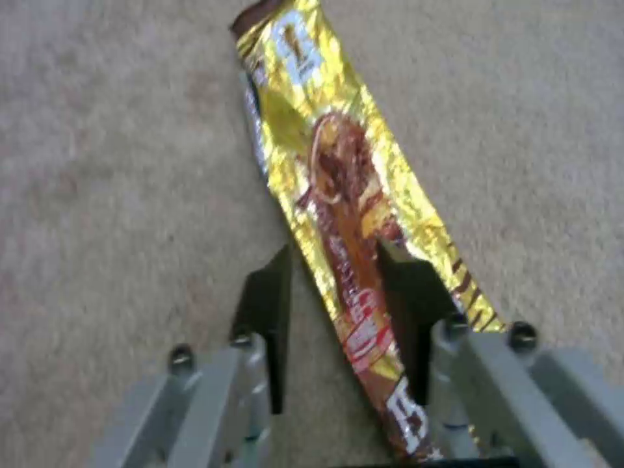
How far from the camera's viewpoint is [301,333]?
0.437ft

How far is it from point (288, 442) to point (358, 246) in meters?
0.07

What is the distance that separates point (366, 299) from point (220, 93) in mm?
110

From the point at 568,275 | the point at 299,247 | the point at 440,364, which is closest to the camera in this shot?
the point at 440,364

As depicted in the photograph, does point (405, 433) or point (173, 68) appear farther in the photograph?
point (173, 68)

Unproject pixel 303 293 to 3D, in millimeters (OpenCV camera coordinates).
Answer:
(-4, 21, 141)

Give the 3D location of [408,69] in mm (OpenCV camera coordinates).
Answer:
(67, -83, 222)

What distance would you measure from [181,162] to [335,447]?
11.3 cm

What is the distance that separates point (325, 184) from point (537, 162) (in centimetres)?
16.7

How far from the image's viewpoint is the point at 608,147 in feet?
0.82

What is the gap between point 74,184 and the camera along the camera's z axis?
132 millimetres

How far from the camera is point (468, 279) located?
14.7 centimetres

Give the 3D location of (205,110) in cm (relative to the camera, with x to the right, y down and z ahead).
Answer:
(-5.4, -4.5, 16.3)

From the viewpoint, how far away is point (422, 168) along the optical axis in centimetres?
18.9

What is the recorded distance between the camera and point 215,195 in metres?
0.15

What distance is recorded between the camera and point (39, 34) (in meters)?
0.15

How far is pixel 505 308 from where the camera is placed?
16.5 centimetres

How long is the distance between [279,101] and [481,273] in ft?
0.41

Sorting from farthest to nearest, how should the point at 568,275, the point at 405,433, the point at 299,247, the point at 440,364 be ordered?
the point at 568,275 → the point at 299,247 → the point at 405,433 → the point at 440,364

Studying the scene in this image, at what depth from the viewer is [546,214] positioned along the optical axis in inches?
7.95

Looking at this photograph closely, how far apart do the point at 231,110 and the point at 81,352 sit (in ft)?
0.34

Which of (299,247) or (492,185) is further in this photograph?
(492,185)
